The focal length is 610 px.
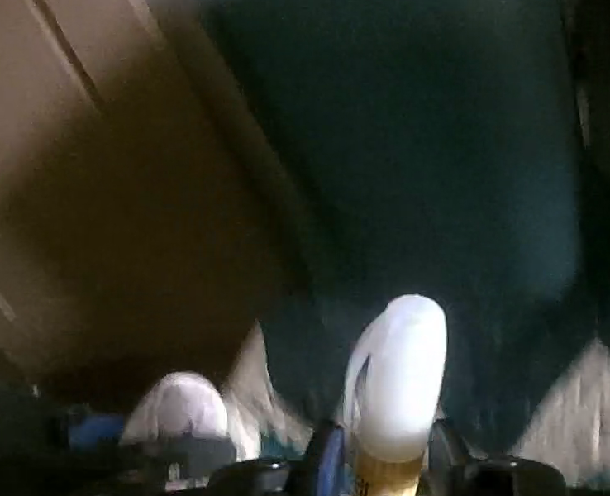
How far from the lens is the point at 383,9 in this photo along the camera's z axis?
299mm

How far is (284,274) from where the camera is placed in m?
1.041

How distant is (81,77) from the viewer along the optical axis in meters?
0.835

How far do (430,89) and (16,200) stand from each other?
2.909 ft

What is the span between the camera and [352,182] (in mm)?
396

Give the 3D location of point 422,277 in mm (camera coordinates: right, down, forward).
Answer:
(85, 21, 439)

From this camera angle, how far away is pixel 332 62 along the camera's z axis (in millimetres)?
332

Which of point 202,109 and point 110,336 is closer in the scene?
point 202,109

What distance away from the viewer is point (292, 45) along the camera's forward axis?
0.333 m

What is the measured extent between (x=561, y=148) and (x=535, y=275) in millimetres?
97

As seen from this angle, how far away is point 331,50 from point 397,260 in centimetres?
17.0

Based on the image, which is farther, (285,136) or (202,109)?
(202,109)

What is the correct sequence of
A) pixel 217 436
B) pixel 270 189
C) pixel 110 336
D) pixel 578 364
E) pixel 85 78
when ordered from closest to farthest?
pixel 217 436 → pixel 578 364 → pixel 85 78 → pixel 270 189 → pixel 110 336

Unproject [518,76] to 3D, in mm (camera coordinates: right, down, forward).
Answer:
(116, -97, 319)

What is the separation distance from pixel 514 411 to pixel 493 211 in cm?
13.4

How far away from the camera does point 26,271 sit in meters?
1.109

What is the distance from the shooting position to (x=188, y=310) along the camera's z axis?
1120 millimetres

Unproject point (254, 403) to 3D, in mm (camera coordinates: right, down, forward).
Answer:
(-44, 129, 502)

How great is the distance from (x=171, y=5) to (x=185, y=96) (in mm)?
137

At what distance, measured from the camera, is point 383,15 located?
0.302 metres

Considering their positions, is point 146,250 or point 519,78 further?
point 146,250

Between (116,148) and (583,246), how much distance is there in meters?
0.714

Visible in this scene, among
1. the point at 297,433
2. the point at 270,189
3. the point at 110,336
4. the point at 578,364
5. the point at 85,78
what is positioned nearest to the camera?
the point at 578,364
